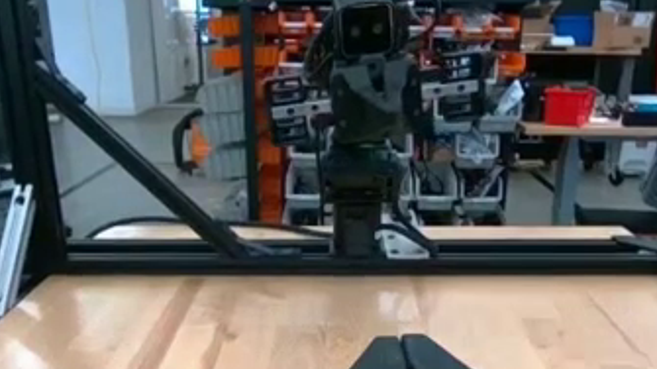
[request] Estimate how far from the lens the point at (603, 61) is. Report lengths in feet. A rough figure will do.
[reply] 12
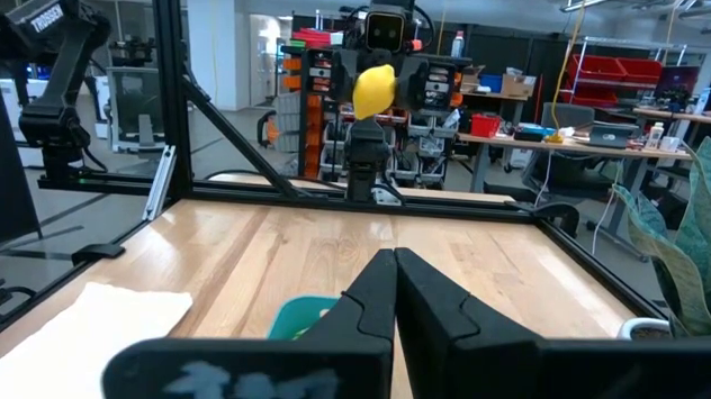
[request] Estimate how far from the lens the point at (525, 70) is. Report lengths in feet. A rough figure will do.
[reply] 12
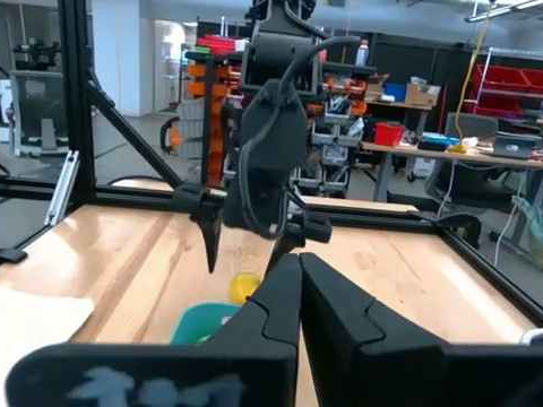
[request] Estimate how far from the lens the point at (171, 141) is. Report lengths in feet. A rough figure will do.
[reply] 12
